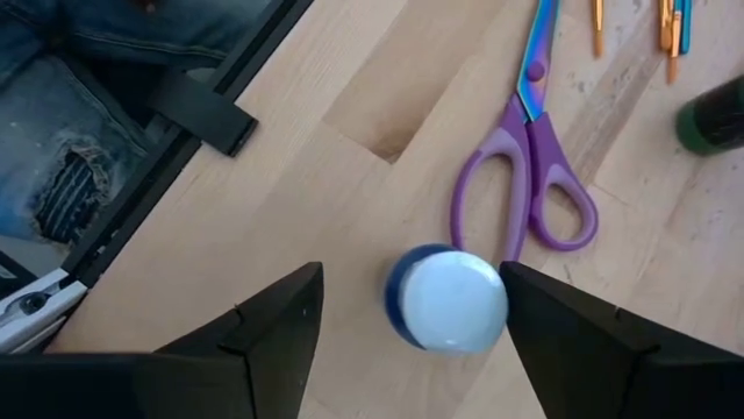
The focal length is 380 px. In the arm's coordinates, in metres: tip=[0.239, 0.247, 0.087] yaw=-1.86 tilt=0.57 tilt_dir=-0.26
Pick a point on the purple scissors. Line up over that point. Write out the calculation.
Purple scissors: pixel (535, 163)
Spot straight below the gripper: (409, 276)
Gap right in the image: about 0.073 m
Gap up in the image: about 0.062 m
Image right, in the arm's axes = (cos(yaw), sin(yaw)) = (cos(-1.86), sin(-1.86)) = (-0.285, -0.958)
Image up, in the arm's axes = (-sin(yaw), cos(yaw)) = (0.958, -0.285)
Move = gap right * image right + gap up * image up = 0.073 * (-0.285, -0.958) + 0.062 * (0.958, -0.285) = (0.039, -0.088) m
Goal = tip + move = (0.239, 0.247) + (0.039, -0.088) = (0.278, 0.159) m
Length of the move = sqrt(0.039^2 + (-0.088)^2) = 0.096 m
Lined up before moving (within 0.02 m)? 0.096 >= 0.02, so no
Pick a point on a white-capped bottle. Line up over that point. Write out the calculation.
White-capped bottle: pixel (448, 298)
Spot straight below the gripper: (409, 276)
Gap right in the image: about 0.008 m
Gap up in the image: about -0.006 m
Image right, in the arm's axes = (cos(yaw), sin(yaw)) = (cos(-1.86), sin(-1.86)) = (-0.285, -0.958)
Image up, in the arm's axes = (-sin(yaw), cos(yaw)) = (0.958, -0.285)
Move = gap right * image right + gap up * image up = 0.008 * (-0.285, -0.958) + (-0.006) * (0.958, -0.285) = (-0.008, -0.006) m
Goal = tip + move = (0.239, 0.247) + (-0.008, -0.006) = (0.231, 0.241) m
Length of the move = sqrt((-0.008)^2 + (-0.006)^2) = 0.010 m
Lined up before moving (within 0.02 m)? 0.010 < 0.02, so yes
